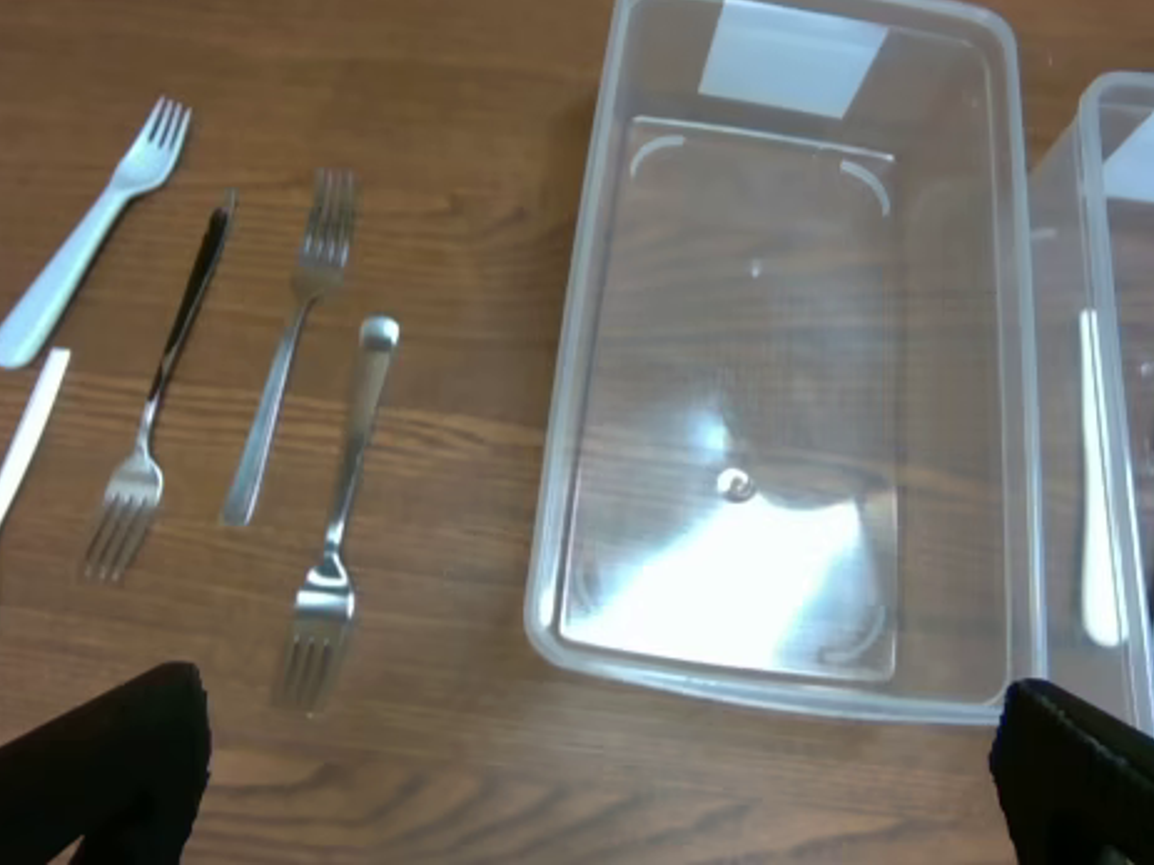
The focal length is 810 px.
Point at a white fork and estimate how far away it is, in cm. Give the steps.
Pixel: (145, 165)
Edge pixels: (3, 365), (184, 108)
Apparent size = √((184 - 3)² + (365 - 108)²) = 314 px
Actual size ≈ 16.2 cm
Depth = focal length × actual size / apparent size = 810 × 16.2 / 314 = 41.8 cm
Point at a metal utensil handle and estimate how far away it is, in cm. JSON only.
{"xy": [380, 332], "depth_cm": 40.4}
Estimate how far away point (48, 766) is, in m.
0.069
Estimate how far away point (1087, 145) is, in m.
0.354
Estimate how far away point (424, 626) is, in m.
0.362
